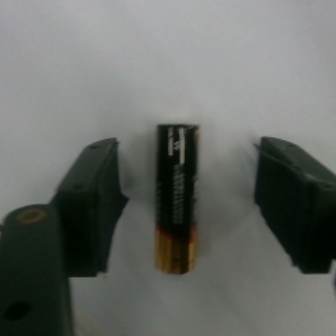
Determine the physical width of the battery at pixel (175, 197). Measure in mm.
13 mm.
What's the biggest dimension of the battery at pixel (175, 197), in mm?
51 mm.
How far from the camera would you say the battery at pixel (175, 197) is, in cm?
10.1 cm.
